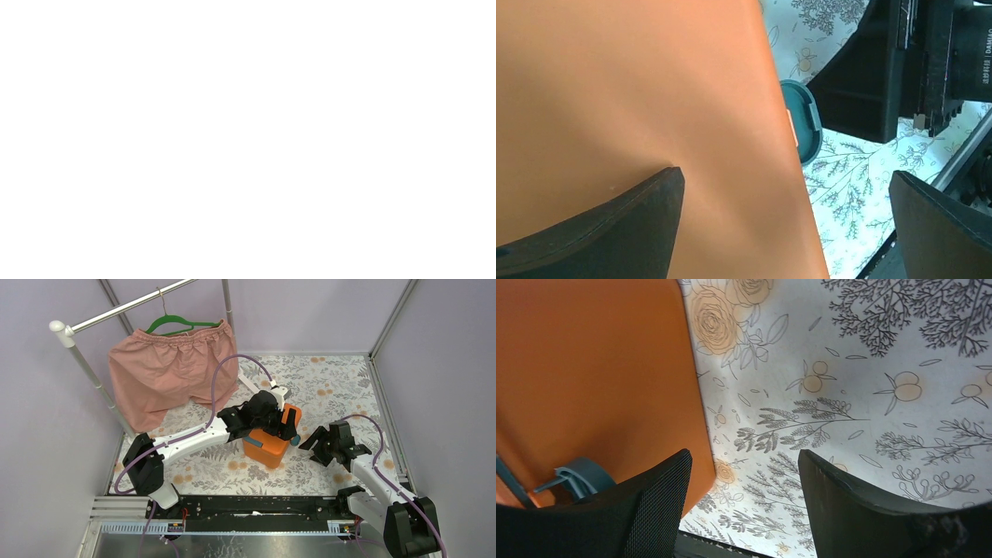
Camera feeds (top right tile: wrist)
how much further forward from fingertips to the teal fitting @ (804, 120)
Reply in plain English.
68 mm forward.

Left/right offset of the teal fitting @ (804, 120) with respect to the end effector? Reply in plain English.
My estimate is 8 mm to the right.

